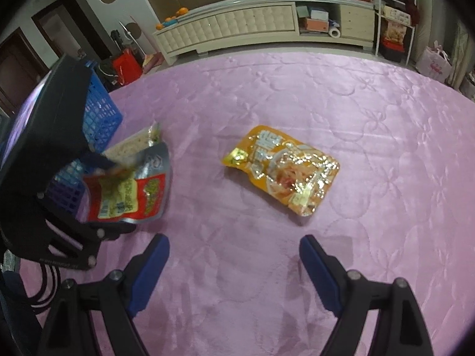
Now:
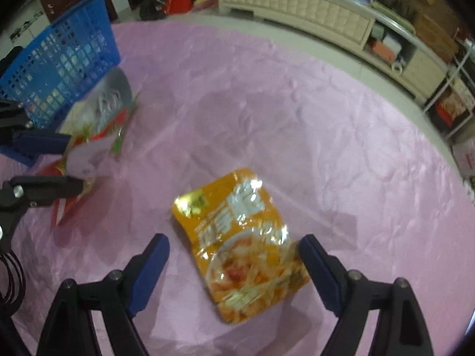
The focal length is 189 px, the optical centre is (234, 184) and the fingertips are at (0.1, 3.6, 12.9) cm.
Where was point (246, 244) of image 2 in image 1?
[284, 159]
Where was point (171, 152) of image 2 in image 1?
[203, 141]
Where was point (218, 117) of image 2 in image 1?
[223, 110]
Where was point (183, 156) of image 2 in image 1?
[213, 139]
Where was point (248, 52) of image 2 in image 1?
[219, 70]
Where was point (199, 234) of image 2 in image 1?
[249, 168]
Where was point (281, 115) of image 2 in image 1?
[262, 92]
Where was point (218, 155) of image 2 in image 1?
[236, 127]
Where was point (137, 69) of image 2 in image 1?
[142, 115]
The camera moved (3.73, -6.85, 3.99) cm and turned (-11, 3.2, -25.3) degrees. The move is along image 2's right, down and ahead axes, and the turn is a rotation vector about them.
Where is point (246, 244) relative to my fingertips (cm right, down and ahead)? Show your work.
Same point in image 1: (284, 159)
Lens distortion: small
Corrected for the turn = (284, 159) rotated by (11, -3.2, 25.3) degrees = (289, 145)
Parallax in y = 145 - 244 = -99 px
Pixels from centre = 145 - 184 = -39 px
Depth = (focal length * move down - pixels from centre * move ahead) / parallax = (189 * (-6.85) - (-39) * 3.99) / (-99) = (-1294.65 - (-155.61)) / (-99) = -1139.04 / (-99) = 11.5 cm
Right of the camera = (x - centre x) * depth / focal length = (246 - 234) * 11.5 / 189 = 0.7 cm
Down from the camera = (y - centre y) * depth / focal length = (244 - 184) * 11.5 / 189 = 3.7 cm
Offset = (right, down, depth) - fingertips = (0.7, 3.7, 11.5) - (0.1, 3.6, 12.9) = (0.6, 0.1, -1.4) cm
Between the fingers? yes
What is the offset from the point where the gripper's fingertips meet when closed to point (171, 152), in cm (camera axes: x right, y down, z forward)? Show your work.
Same point in image 1: (203, 141)
Lens distortion: small
Corrected for the turn = (203, 141) rotated by (11, -3.2, 25.3) degrees = (221, 89)
Parallax in y = 89 - 152 = -63 px
Pixels from centre = 89 - 184 = -95 px
Depth = (focal length * move down - pixels from centre * move ahead) / parallax = (189 * (-6.85) - (-95) * 3.99) / (-63) = (-1294.65 - (-379.05)) / (-63) = -915.6 / (-63) = 14.5 cm
Right of the camera ≈ -5.0 cm
Down from the camera ≈ -2.6 cm
Offset = (right, down, depth) - fingertips = (-5.0, -2.6, 14.5) - (0.1, 3.6, 12.9) = (-5.1, -6.2, 1.6) cm
Between the fingers? no
